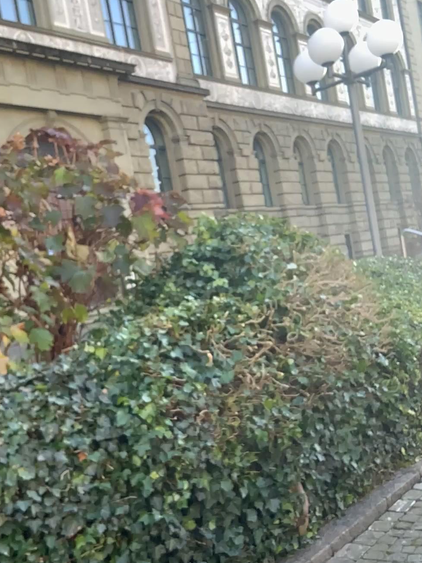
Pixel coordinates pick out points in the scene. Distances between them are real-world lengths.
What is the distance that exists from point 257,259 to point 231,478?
152 cm

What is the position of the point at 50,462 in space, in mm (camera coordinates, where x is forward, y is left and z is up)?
(2732, 634, -714)

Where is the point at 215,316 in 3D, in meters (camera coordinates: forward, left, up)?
(3.71, -0.02, -0.19)

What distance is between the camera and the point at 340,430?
4196mm

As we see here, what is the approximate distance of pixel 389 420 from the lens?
4818 mm

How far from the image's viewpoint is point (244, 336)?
148 inches

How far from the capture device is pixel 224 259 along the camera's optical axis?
14.9 feet

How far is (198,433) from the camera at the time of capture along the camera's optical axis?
3299mm

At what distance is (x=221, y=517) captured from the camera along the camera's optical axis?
11.1ft

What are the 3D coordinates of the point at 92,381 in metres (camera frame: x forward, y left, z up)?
(3.12, 0.53, -0.45)

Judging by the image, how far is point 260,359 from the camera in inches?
153

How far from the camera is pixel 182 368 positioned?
3426 millimetres

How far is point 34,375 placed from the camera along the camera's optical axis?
3.03m
